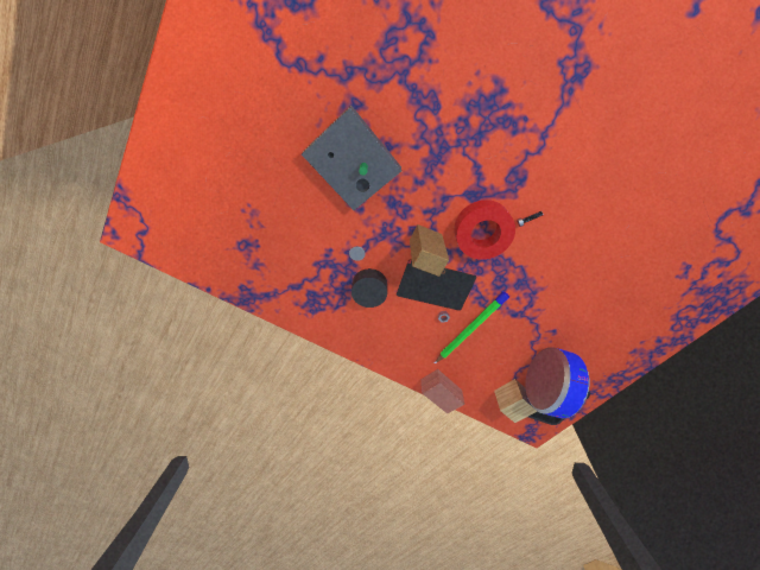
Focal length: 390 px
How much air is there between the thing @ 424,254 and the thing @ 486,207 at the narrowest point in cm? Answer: about 1.4 cm
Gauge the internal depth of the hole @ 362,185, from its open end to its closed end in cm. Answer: about 0.9 cm
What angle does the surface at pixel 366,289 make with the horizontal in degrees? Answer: about 0 deg
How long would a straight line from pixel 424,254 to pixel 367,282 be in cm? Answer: about 9.2 cm
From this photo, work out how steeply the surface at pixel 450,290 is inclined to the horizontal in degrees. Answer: about 0 deg
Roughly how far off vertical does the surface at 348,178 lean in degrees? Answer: about 90 deg
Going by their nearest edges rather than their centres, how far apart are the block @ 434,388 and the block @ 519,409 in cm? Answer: about 4.8 cm
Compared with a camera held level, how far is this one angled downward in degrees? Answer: about 57 deg
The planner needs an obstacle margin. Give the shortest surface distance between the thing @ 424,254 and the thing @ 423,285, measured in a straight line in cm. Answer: about 2.0 cm
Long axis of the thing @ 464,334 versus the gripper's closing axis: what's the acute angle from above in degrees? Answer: about 57 deg
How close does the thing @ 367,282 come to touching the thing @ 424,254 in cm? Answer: about 5.4 cm
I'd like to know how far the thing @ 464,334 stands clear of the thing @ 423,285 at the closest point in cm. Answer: about 2.2 cm
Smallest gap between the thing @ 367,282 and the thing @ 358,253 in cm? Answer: about 1.4 cm
